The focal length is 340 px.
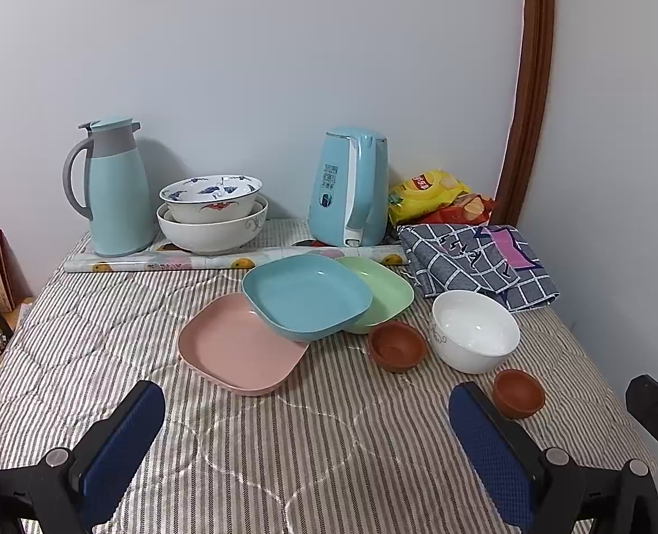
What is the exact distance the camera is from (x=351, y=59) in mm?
579

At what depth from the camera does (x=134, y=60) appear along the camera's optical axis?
48.6cm

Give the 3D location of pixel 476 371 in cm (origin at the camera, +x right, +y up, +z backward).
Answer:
(17.8, -12.1, -36.8)

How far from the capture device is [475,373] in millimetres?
395

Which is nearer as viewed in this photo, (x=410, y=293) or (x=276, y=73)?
(x=410, y=293)

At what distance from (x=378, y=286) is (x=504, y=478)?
0.453 meters

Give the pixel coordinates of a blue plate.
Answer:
(305, 297)

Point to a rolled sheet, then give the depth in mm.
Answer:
(230, 259), 526 mm

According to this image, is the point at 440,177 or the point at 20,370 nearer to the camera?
the point at 20,370

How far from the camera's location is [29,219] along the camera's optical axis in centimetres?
57.0

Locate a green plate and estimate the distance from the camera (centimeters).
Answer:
(382, 290), 51.5 centimeters

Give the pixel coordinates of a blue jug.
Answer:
(116, 189)

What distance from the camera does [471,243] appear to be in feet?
1.855

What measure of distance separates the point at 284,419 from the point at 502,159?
0.773 metres

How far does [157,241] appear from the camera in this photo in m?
0.588

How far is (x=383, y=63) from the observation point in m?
0.593

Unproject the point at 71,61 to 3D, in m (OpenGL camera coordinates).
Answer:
(-0.499, 0.423, -0.440)

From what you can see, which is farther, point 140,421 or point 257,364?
point 257,364

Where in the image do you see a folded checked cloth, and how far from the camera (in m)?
[474, 261], 0.551 m

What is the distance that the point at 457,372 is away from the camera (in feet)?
1.301

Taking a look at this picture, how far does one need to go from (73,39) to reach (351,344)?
30.22 inches

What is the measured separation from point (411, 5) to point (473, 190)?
461 millimetres

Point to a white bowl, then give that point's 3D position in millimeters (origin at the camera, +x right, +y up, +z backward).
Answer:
[475, 331], at (201, -85, -430)
